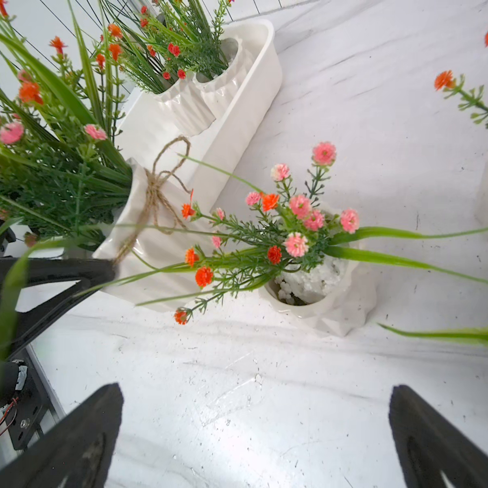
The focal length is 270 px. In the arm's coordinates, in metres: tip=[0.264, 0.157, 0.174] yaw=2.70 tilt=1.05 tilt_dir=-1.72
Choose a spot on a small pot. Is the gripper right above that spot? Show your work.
Small pot: pixel (220, 88)
Spot straight below the gripper: (344, 406)
Gap right in the image ≈ -0.093 m
Gap up in the image ≈ 0.343 m
Image right, in the arm's axes = (cos(yaw), sin(yaw)) = (cos(2.70), sin(2.70)) = (-0.904, 0.427)
Image up, in the arm's axes = (-sin(yaw), cos(yaw)) = (-0.427, -0.904)
Move = gap right × image right + gap up × image up = -0.093 × (-0.904, 0.427) + 0.343 × (-0.427, -0.904) = (-0.062, -0.350) m
New position = tip + move = (0.264, 0.157) + (-0.062, -0.350) = (0.202, -0.193) m
Distance to move = √((-0.062)² + (-0.350)²) = 0.355 m
Lined up (within 0.02 m)? 0.355 ≥ 0.02, so no
